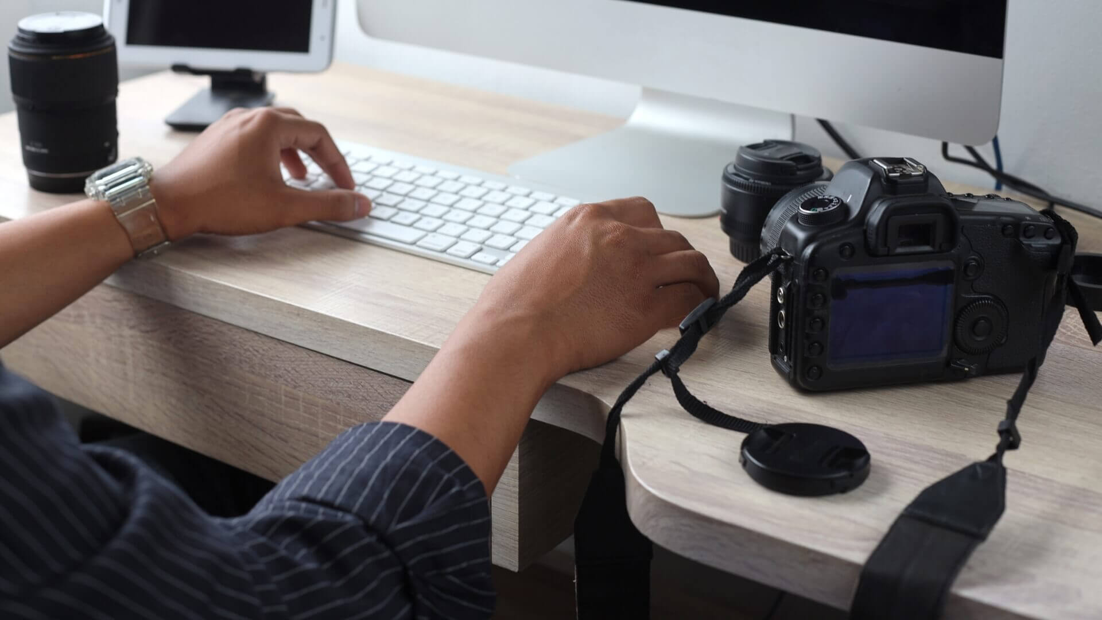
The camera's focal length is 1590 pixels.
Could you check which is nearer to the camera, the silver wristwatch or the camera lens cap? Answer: camera lens cap
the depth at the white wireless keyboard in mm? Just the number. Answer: 1093
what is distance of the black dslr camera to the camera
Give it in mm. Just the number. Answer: 857
